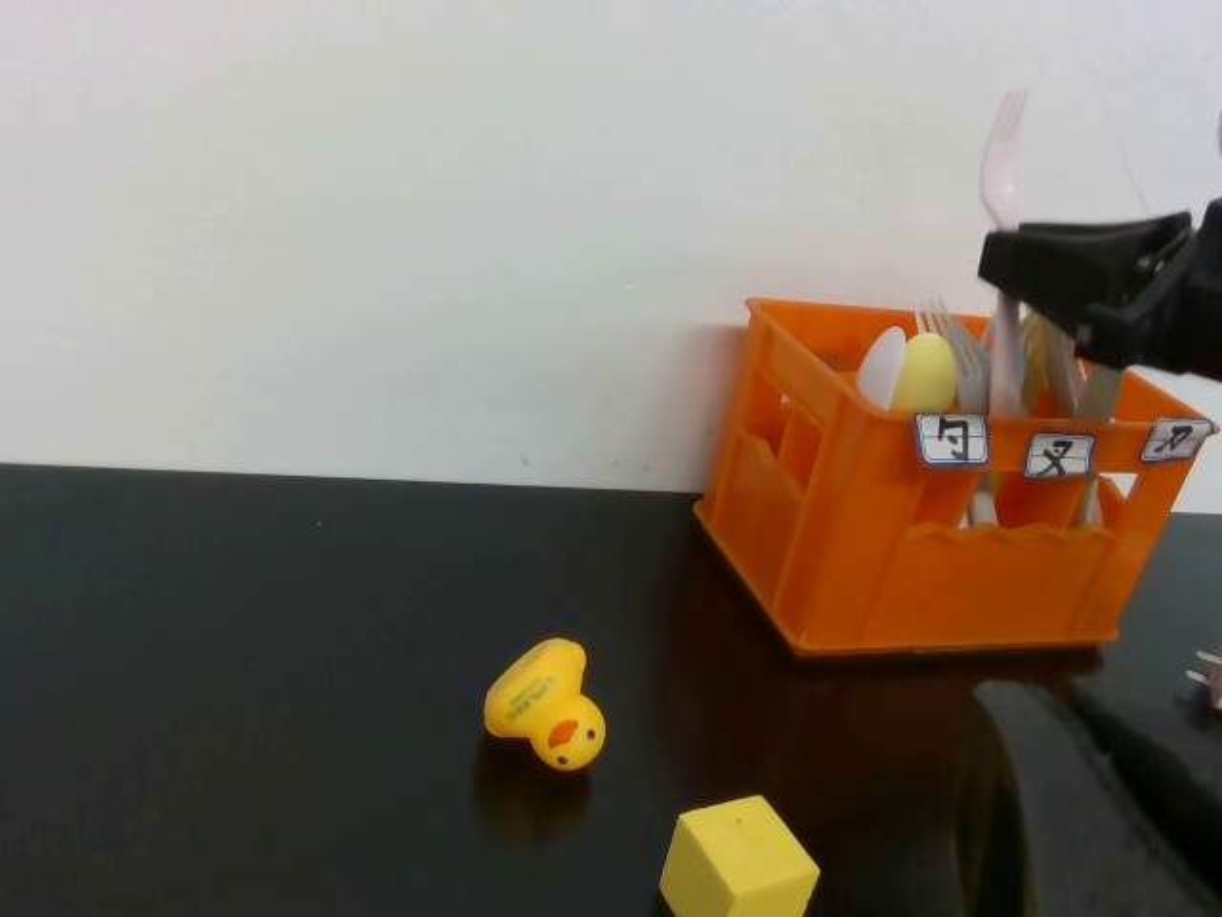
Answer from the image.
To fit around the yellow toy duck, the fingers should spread 4.5 centimetres.
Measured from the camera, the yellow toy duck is 45.0 centimetres away.
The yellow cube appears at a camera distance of 38.8 centimetres.
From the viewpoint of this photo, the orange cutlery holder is 53.5 centimetres away.
